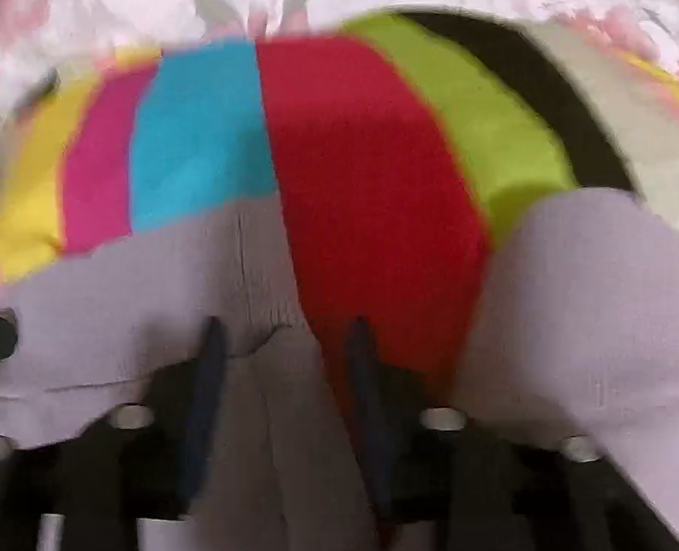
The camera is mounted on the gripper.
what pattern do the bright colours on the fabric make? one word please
stripes
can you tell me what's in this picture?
a close-up of greyish-mauve fabric next to bright multicoloured fabric, with dark gripper fingers at the bottom and a pale flowery background at the top.
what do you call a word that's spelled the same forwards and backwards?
it's called a palindrome.
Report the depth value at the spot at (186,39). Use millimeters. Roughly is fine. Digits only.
411
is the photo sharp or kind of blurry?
it's fairly blurry, with soft detail across most of the frame.
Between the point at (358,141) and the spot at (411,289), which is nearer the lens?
spot at (411,289)
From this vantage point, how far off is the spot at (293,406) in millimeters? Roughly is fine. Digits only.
131
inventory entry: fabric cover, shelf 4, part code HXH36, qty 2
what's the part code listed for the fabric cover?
the part code is HXH36.
